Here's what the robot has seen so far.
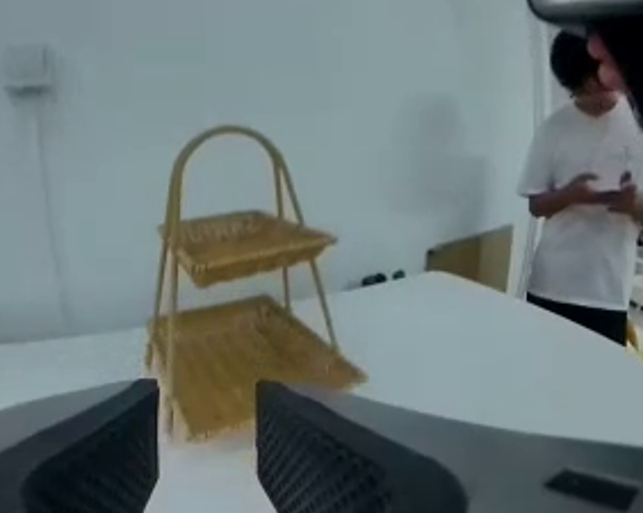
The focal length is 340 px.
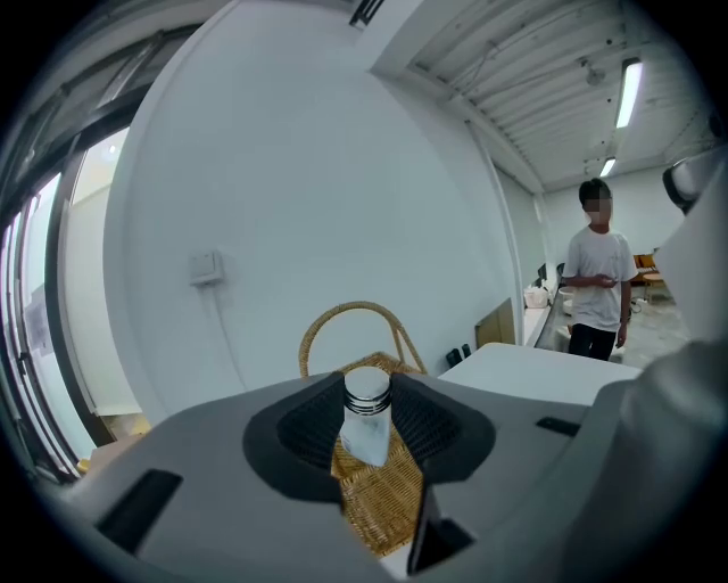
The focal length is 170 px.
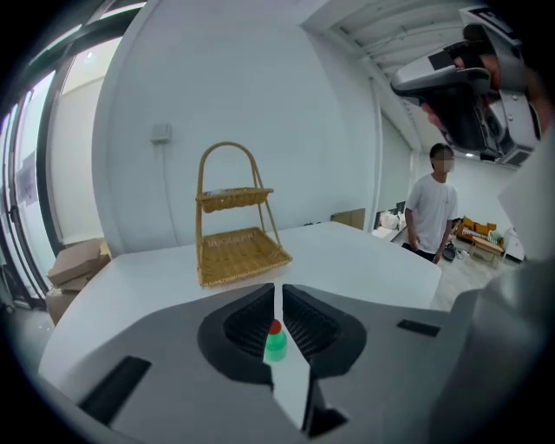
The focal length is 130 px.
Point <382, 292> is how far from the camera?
~24.8 cm

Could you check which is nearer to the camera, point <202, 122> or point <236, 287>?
Point <236, 287>

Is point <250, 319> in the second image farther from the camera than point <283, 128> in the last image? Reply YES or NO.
NO

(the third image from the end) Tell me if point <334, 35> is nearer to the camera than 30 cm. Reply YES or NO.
NO

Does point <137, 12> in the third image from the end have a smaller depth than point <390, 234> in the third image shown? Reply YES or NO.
YES

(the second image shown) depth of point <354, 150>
~57.0 cm

